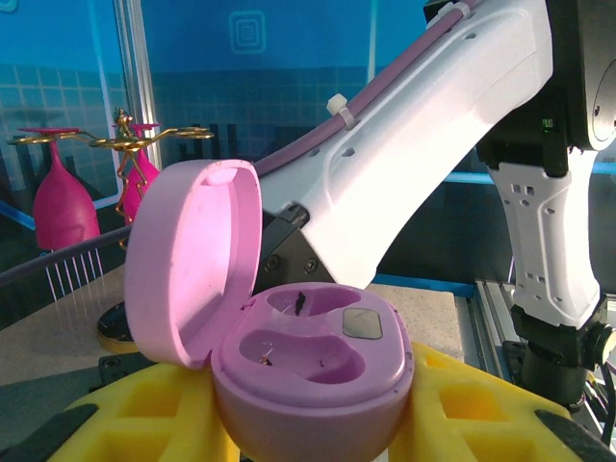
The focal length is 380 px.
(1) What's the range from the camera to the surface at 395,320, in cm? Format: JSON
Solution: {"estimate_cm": 8.6}
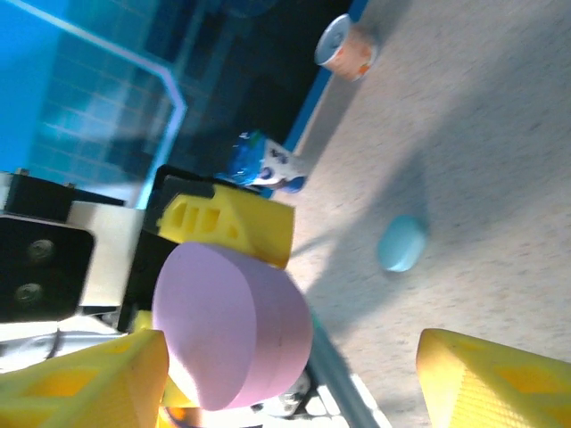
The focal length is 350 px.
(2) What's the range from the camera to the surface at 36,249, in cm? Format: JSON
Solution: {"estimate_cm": 13.7}
